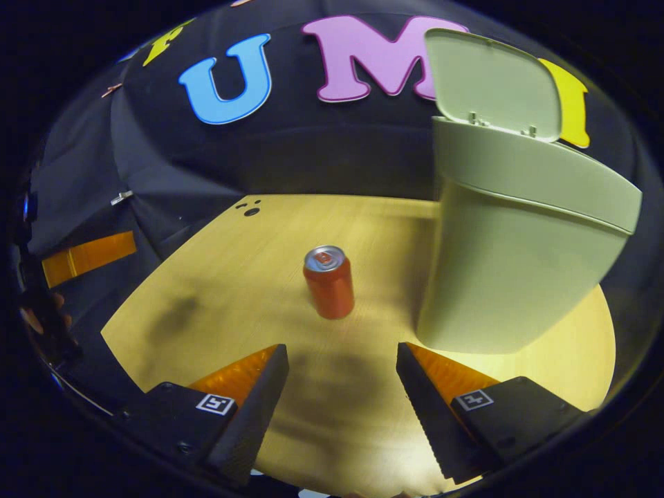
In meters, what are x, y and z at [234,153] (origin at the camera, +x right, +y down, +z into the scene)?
(-0.317, -0.350, 0.610)

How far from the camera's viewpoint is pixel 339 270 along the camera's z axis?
272mm

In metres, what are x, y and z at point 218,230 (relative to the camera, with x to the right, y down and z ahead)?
(-0.366, -0.069, 0.649)

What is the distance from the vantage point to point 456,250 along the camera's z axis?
0.484ft

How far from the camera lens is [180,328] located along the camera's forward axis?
333 mm

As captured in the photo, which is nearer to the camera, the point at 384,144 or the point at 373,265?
the point at 373,265

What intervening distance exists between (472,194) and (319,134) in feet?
1.614

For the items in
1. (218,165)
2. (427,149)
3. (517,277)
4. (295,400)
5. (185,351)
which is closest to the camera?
(517,277)

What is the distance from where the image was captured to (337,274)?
0.896 feet

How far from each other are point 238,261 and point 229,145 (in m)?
0.429

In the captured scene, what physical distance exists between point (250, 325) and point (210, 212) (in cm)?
69.7

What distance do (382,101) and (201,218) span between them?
0.825m

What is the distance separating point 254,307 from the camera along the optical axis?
14.37 inches

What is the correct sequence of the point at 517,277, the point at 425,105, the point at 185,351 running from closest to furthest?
1. the point at 517,277
2. the point at 185,351
3. the point at 425,105

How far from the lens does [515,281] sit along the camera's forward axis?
13.2cm

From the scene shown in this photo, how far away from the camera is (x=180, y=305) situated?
1.271ft

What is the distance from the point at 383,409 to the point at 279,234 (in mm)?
489

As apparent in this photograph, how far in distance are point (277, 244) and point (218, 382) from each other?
0.451 m

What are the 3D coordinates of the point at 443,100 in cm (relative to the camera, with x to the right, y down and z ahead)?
(14.1, -22.1, 19.9)

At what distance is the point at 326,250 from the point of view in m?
0.290

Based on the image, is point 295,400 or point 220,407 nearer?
point 220,407

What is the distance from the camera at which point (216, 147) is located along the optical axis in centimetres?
59.0

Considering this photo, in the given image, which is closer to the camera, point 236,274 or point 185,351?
point 185,351
